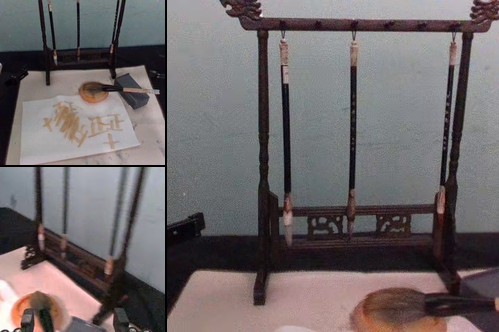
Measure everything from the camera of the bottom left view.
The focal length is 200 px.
Estimate how far the brush seen at (44, 318) lies from the surface at (96, 227) in the physical scene. No need to be exact. Spell it out.
thirteen inches

Estimate how far the surface at (96, 306) lies from the surface at (99, 212) in the physical scene. No need to be exact. Spell it out.
ten inches

Estimate how far the surface at (7, 203) lies from the surface at (95, 168) in the physical scene. No need to be exact. Spell it out.
twenty-four inches

Estimate how far the surface at (82, 268) lies from the surface at (21, 176) in the physical scene. No need to be exact. Spell it out.
twenty-two inches

Tell me the distance from the viewpoint to the surface at (82, 268). No need to be exact. Spell it out.
seventeen inches

How far from the camera would you say the surface at (99, 212) is? No need to be exact. Spell it out.
twenty-two inches

How far back from the lens is the brush seen at (44, 318)? No need to be exact. Spell it out.
thirteen inches

How far is the surface at (96, 306) from where the picture was taken? No need to be exact. Spell it out.
seventeen inches

